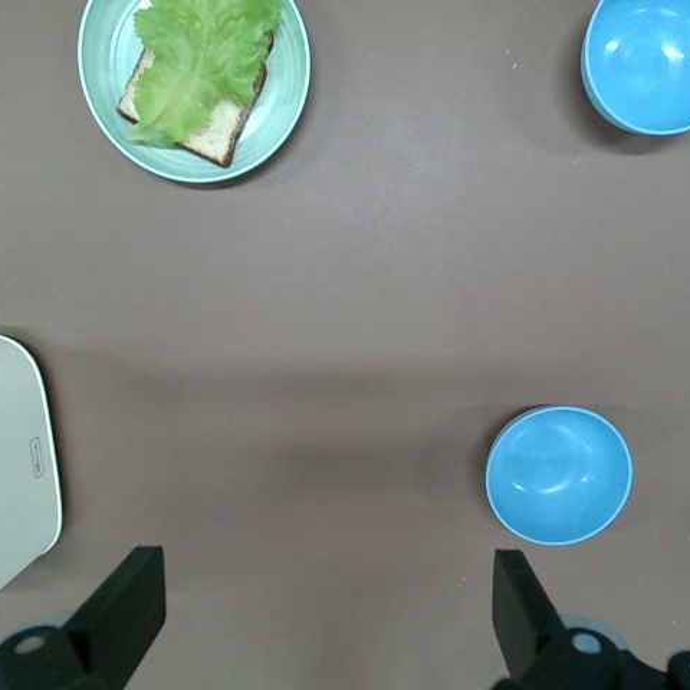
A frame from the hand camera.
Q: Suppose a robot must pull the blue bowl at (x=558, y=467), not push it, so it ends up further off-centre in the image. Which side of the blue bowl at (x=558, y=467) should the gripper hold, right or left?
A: right
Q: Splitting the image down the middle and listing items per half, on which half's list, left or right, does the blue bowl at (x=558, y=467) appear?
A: right
